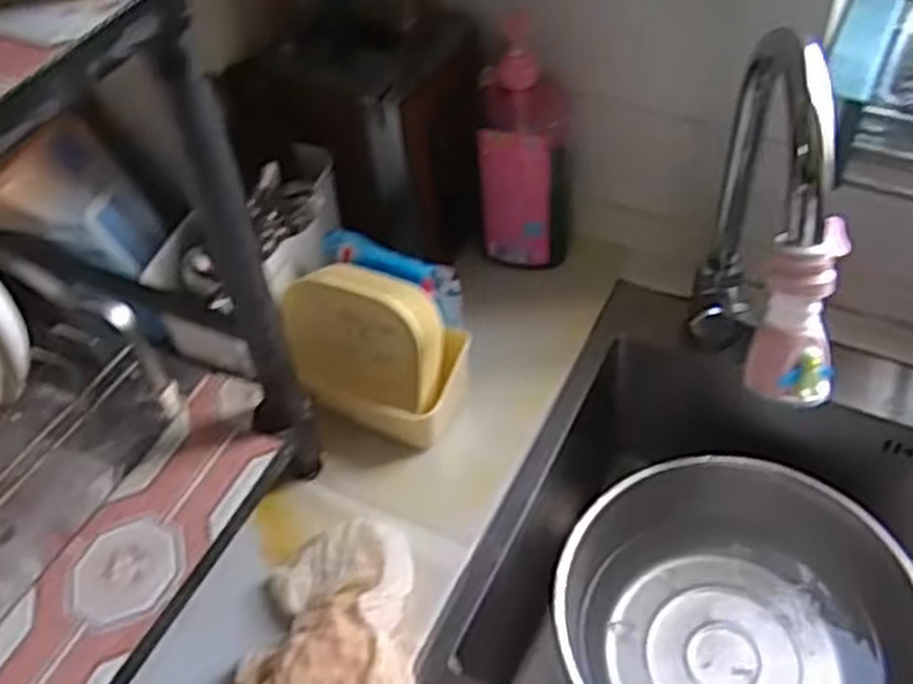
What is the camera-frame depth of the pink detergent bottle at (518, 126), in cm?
88.2
